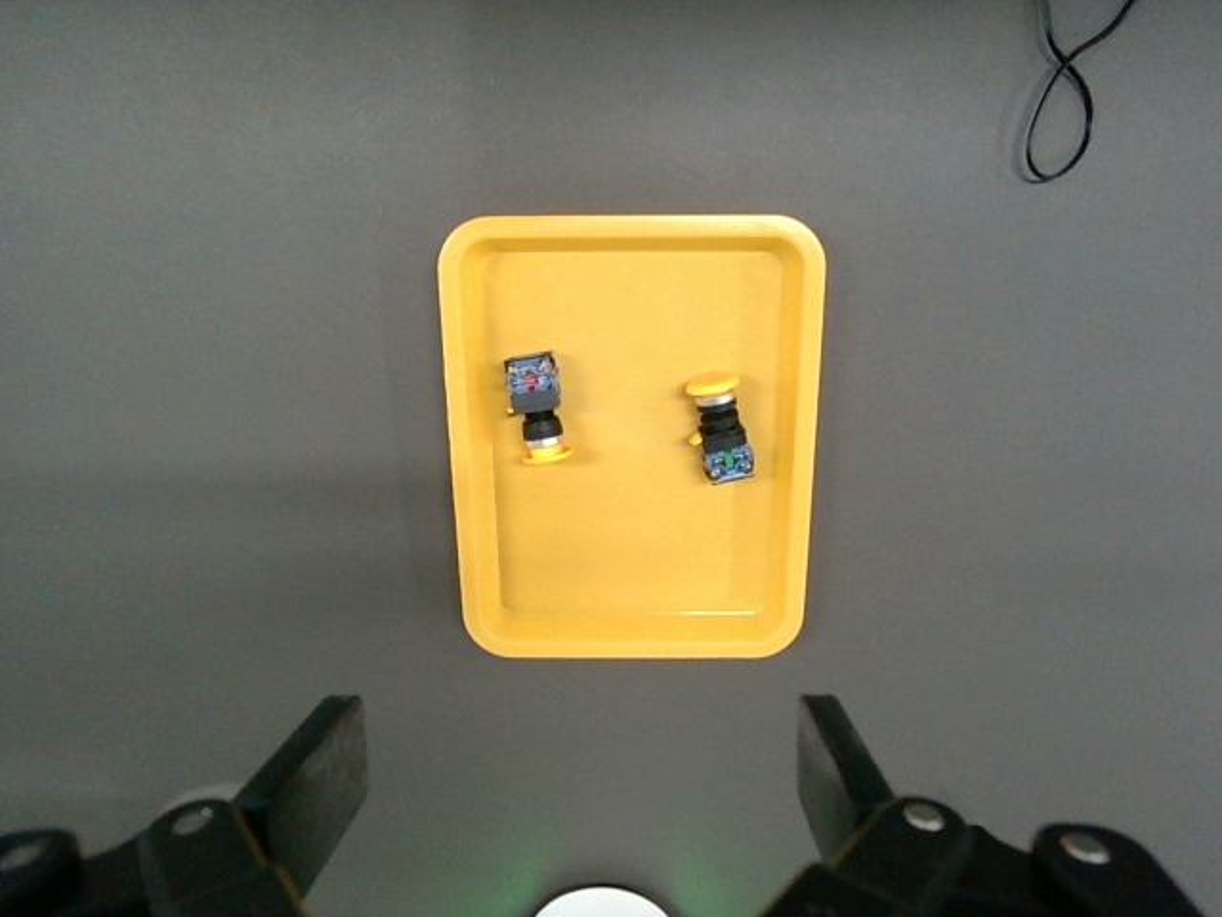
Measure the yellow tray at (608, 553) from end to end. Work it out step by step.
Real size ≈ 33.1 cm
Edge pixels: (632, 216), (632, 656)
Apparent size = 656 - 216 = 440 px
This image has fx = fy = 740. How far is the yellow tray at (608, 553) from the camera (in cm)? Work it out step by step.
Depth = focal length · real size / apparent size = 740 · 33.1 / 440 = 55.7 cm
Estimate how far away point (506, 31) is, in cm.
49.2
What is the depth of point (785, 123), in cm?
50.3
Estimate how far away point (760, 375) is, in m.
0.548
